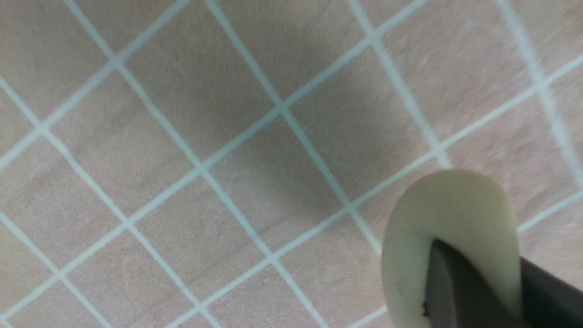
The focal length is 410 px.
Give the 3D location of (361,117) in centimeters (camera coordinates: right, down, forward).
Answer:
(2.4, -2.1, 16.0)

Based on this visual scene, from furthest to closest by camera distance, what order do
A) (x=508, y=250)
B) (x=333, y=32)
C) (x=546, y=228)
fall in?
(x=546, y=228) > (x=333, y=32) > (x=508, y=250)

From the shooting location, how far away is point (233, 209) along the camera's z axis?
0.570ft

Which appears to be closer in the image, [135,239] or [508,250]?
[508,250]

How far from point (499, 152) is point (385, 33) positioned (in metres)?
0.066

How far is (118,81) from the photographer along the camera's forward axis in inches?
6.21

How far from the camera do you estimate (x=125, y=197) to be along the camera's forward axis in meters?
0.173

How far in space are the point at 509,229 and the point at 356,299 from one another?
107 millimetres

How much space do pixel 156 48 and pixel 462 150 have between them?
0.123 m

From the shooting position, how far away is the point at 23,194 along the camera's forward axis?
0.570 ft

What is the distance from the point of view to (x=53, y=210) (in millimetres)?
176

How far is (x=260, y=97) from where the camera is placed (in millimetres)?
158

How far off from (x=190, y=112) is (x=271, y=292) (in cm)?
8.6

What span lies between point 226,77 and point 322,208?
65mm

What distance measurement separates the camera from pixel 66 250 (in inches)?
7.14

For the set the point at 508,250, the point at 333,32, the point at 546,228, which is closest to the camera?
the point at 508,250

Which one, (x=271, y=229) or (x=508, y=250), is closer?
(x=508, y=250)

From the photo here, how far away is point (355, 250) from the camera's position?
17.7cm

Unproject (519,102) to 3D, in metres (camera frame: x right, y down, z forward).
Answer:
(0.083, -0.026, 0.158)

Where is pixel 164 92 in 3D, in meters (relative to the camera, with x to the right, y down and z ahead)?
(-0.052, -0.030, 0.159)

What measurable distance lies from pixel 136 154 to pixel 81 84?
0.033 metres

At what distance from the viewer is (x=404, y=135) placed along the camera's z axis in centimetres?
16.2
